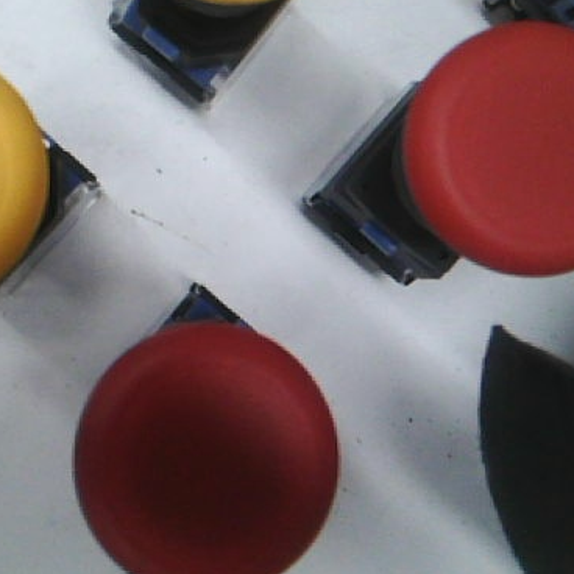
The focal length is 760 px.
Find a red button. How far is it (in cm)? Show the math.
Pixel: (206, 459)
Endpoints: (75, 460), (337, 460)
Apparent size = 337 − 75 = 262 px
True size ≈ 3.8 cm
Depth = focal length × true size ÷ apparent size = 760 × 3.8 ÷ 262 = 11.0 cm
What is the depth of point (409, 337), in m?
0.186
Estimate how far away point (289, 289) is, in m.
0.185
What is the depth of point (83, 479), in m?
0.109
